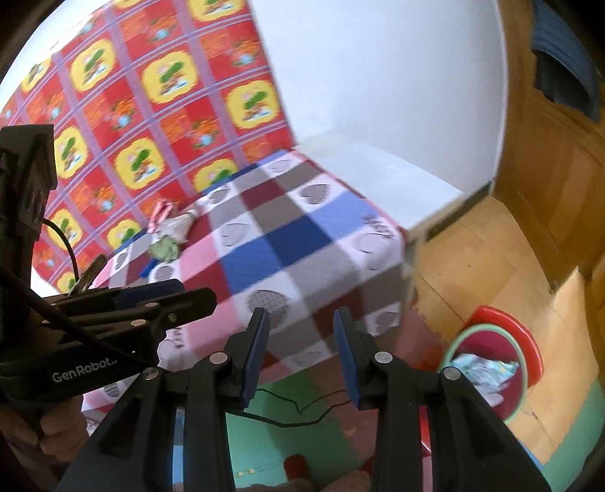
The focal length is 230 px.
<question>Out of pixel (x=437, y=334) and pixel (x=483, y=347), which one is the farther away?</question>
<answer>pixel (x=437, y=334)</answer>
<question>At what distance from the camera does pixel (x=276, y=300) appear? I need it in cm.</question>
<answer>26.0</answer>
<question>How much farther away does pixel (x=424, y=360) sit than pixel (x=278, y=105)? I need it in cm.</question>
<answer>32.2</answer>
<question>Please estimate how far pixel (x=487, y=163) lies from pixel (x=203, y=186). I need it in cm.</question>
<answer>157.6</answer>
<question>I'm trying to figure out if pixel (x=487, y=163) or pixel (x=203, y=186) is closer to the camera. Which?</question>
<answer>pixel (x=203, y=186)</answer>
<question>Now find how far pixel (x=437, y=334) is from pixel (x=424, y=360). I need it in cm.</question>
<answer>13.2</answer>
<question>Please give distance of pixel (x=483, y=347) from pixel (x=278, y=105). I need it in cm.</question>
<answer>76.2</answer>
